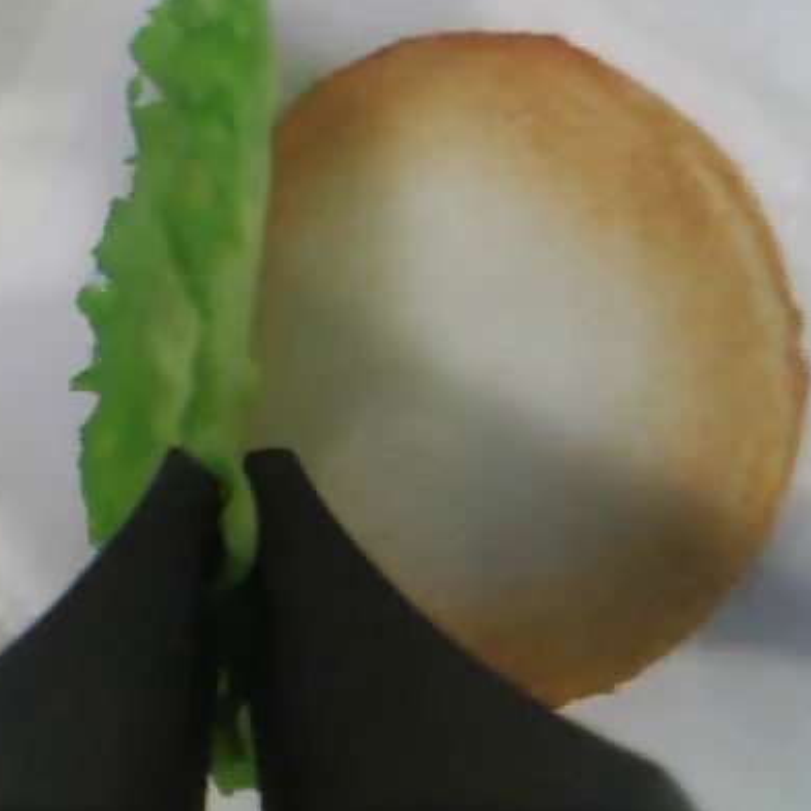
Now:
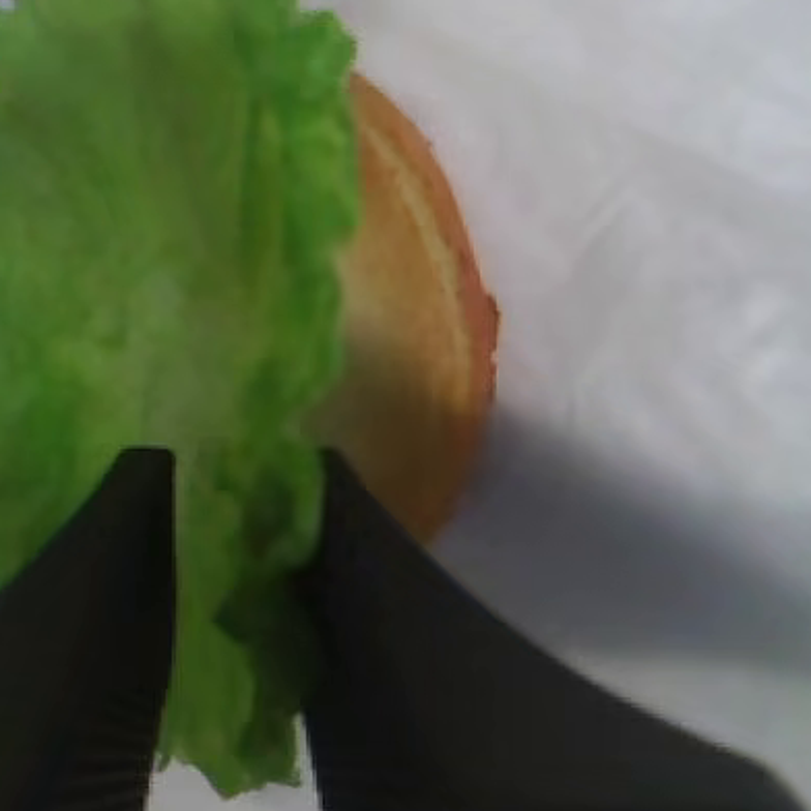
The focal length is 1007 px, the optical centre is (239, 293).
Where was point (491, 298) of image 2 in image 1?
[806, 358]
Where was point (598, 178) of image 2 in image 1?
out of view
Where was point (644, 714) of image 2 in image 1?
on the gripper
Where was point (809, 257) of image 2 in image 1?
out of view
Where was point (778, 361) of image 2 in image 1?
out of view
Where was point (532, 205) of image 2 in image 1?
out of view
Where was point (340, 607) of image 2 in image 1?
on the gripper
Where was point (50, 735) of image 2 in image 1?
on the gripper
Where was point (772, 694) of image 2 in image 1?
out of view
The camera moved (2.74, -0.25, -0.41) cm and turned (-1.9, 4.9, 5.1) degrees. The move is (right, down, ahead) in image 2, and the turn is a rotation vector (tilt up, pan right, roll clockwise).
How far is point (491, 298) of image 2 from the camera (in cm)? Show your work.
Match in image 1: (806, 358)
Lens distortion: small
With the camera's turn undone = (806, 358) rotated by (1.9, -4.9, -5.1) degrees = (699, 278)
Shift in x = 699 − 491 = 208 px
Pixels from centre = 699 − 239 = 460 px
Depth = (focal length × move right − pixels from centre × move ahead) ÷ shift = (1007 × 2.74 − 460 × (-0.41)) ÷ 208 = (2759.18 − (-188.6)) ÷ 208 = 2947.78 ÷ 208 = 14.2 cm
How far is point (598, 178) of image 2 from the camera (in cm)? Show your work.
Match in image 1: out of view, so can't triangulate
Depth by eye ≈ 13.9 cm
